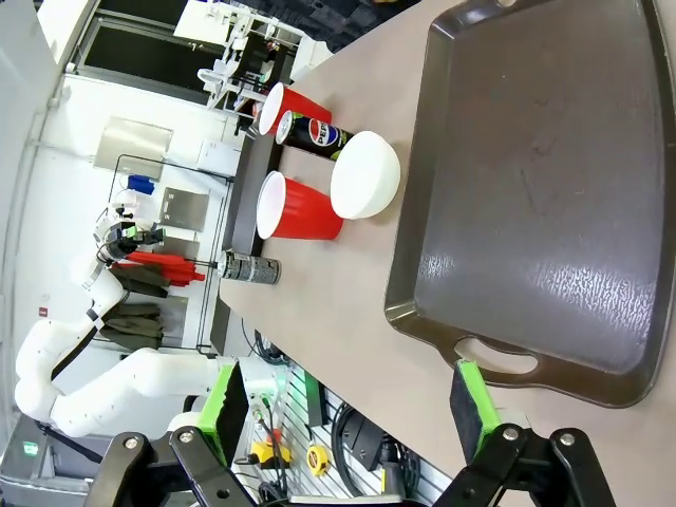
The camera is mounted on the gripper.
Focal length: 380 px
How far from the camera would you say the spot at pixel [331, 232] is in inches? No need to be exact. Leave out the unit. 22
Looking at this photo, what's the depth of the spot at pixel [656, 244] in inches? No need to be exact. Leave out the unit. 8
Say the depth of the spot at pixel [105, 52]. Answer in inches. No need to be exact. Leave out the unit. 107
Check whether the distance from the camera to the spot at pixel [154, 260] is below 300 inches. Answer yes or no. yes
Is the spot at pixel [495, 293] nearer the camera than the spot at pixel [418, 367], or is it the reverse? spot at pixel [495, 293]
